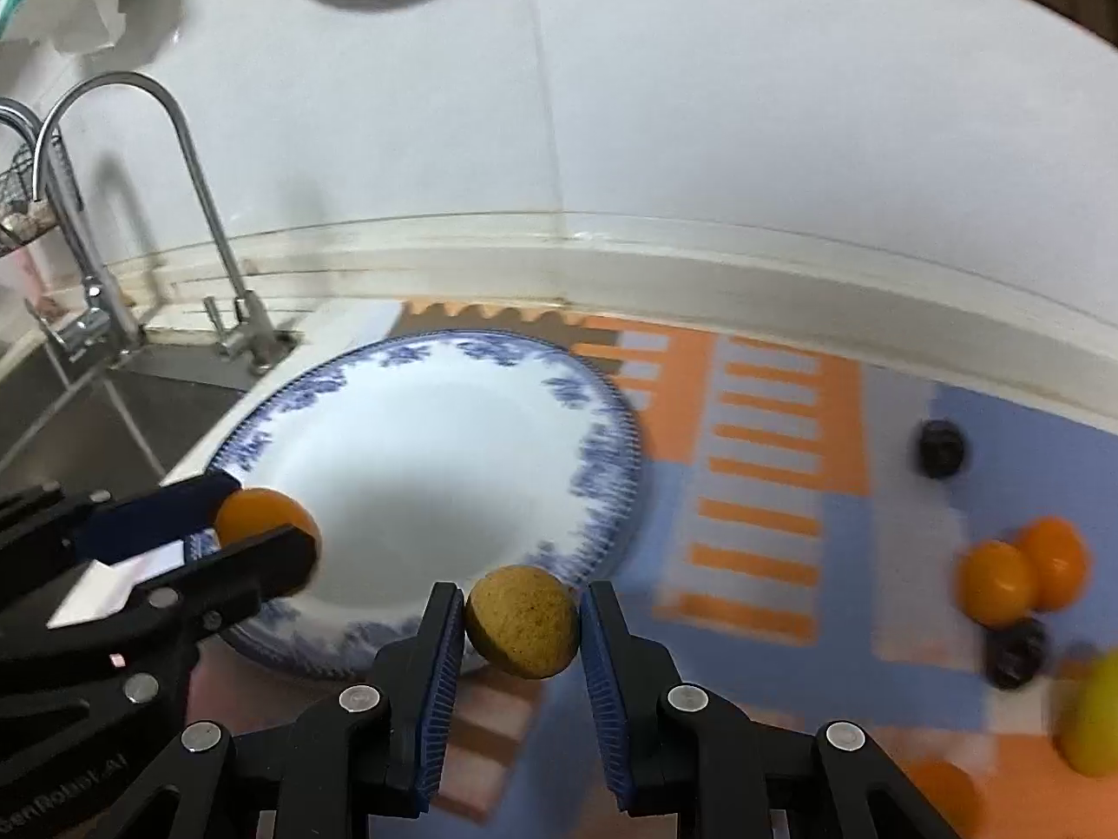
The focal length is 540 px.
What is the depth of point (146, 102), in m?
0.347
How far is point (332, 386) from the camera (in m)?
0.297
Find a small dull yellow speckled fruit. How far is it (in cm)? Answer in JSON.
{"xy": [520, 614], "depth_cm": 10.7}
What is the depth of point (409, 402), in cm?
28.2
